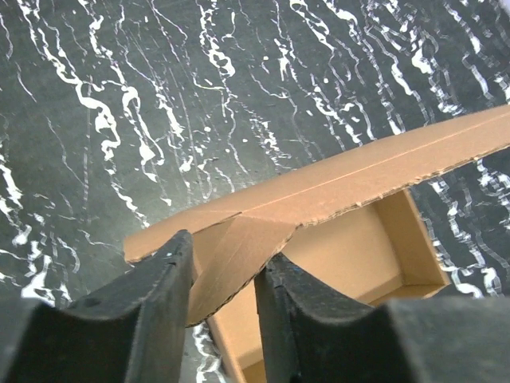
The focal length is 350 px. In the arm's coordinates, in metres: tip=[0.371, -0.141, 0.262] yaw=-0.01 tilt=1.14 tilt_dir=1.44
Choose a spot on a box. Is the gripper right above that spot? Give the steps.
Box: pixel (330, 234)
Spot straight below the gripper: (169, 263)
Gap right in the picture ~ 0.198 m
Gap up in the picture ~ 0.036 m
Picture right, in the arm's axes = (cos(yaw), sin(yaw)) = (cos(-0.01), sin(-0.01)) = (1.000, -0.010)
Picture up, in the arm's axes = (-sin(yaw), cos(yaw)) = (0.010, 1.000)
Move = gap right * picture right + gap up * picture up = 0.198 * (1.000, -0.010) + 0.036 * (0.010, 1.000) = (0.198, 0.034) m
New position = tip + move = (0.371, -0.141) + (0.198, 0.034) = (0.569, -0.107) m
Length of the move = sqrt(0.198**2 + 0.034**2) = 0.201 m
Lined up (within 0.02 m)? 0.201 >= 0.02, so no
